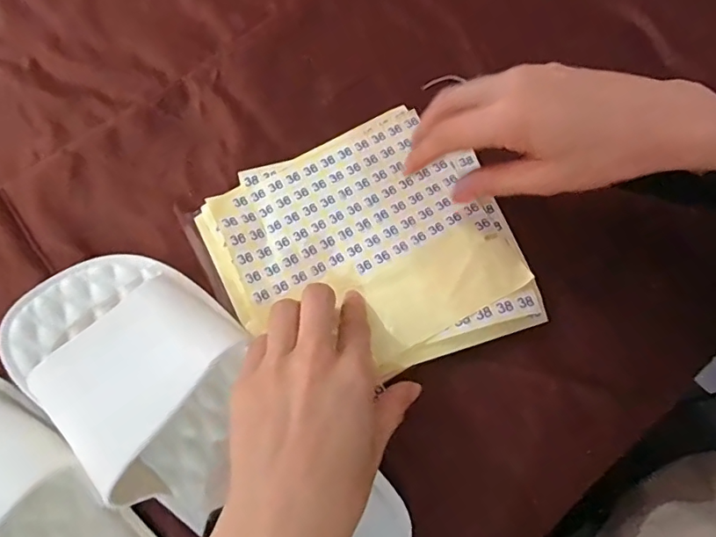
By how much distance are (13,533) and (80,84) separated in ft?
1.094

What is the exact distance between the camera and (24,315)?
32.9 cm

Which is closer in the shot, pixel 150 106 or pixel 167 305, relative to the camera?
pixel 167 305

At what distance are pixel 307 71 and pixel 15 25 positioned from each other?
0.284 metres

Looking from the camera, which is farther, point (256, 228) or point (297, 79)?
point (297, 79)

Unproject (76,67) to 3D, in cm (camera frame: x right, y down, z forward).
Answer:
(-24.1, -17.3, 44.2)

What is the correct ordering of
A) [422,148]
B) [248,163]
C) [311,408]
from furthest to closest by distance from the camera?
[248,163], [422,148], [311,408]

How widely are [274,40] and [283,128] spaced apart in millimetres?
94

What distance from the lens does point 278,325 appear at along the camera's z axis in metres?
0.279

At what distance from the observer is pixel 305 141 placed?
0.393 meters

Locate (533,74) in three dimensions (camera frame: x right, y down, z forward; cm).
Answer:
(9.3, -10.3, 26.5)

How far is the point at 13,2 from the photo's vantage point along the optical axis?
48.3cm

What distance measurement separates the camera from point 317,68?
0.417 meters

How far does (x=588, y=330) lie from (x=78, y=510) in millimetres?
322

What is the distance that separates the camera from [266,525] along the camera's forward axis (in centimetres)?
21.0

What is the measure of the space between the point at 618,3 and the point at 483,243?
24.1 cm

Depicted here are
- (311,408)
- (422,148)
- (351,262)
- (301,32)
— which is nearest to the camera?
(311,408)

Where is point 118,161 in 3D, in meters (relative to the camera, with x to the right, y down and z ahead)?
(-0.188, -0.084, 0.405)

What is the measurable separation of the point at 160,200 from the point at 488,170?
0.243 metres

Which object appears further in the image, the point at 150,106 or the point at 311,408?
the point at 150,106

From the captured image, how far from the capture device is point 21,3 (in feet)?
1.577

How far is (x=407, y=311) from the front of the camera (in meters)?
0.325

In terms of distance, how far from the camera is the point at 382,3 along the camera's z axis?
1.428ft
